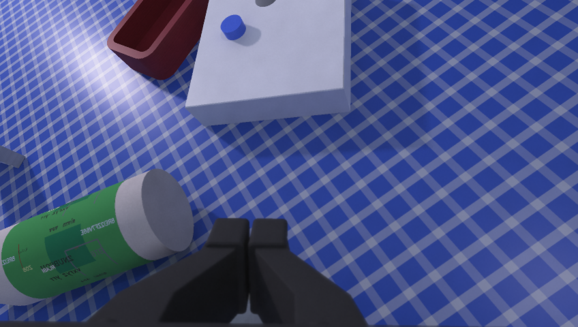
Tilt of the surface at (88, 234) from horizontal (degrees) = 23
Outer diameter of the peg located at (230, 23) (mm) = 15
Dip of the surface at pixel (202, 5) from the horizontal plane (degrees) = 90
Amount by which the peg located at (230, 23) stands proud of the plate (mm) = 7
